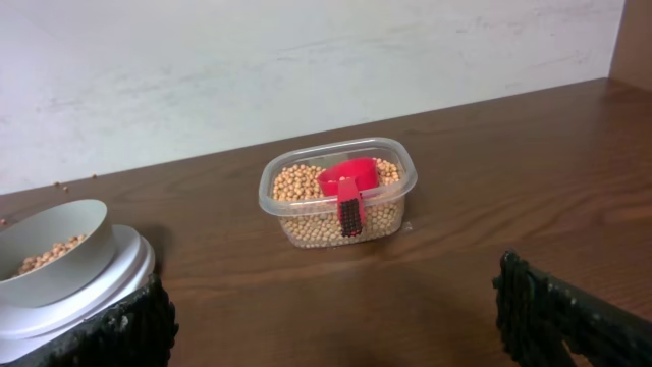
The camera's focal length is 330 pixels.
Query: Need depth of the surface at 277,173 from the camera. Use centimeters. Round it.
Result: The camera is 38 centimeters from the surface at 277,173.
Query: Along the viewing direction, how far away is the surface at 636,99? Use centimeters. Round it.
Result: Approximately 51 centimeters.
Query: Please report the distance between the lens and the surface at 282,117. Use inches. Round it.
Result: Approximately 24 inches.
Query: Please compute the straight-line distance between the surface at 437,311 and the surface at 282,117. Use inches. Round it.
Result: Looks like 17 inches.
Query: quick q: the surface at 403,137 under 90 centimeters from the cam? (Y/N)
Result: Y.
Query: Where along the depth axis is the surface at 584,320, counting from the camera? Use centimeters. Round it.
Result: 6 centimeters from the camera.
